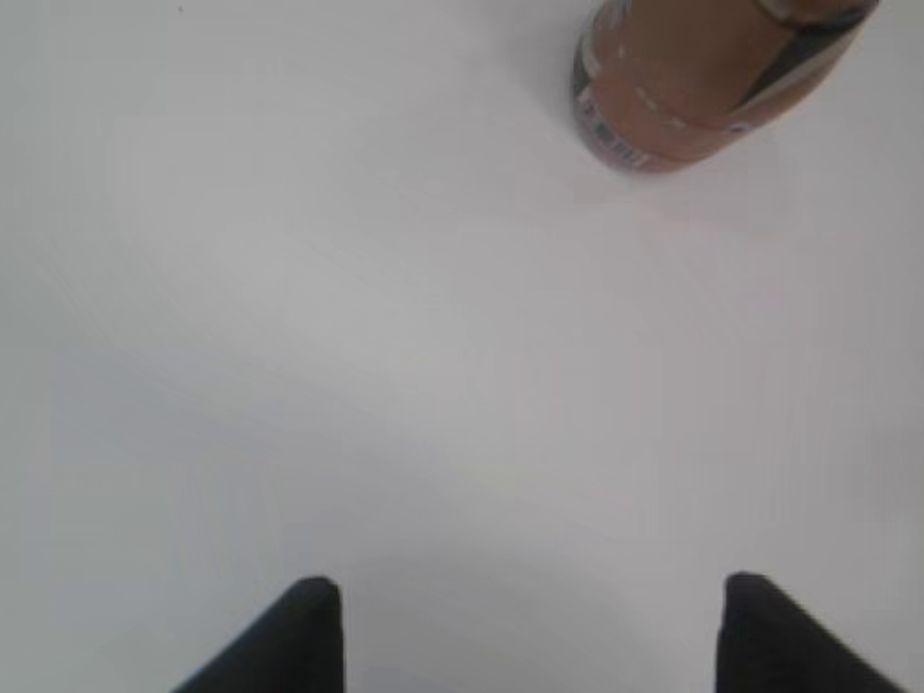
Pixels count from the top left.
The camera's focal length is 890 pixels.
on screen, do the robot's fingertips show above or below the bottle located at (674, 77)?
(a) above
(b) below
b
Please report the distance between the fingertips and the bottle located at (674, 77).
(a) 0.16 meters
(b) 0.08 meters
a
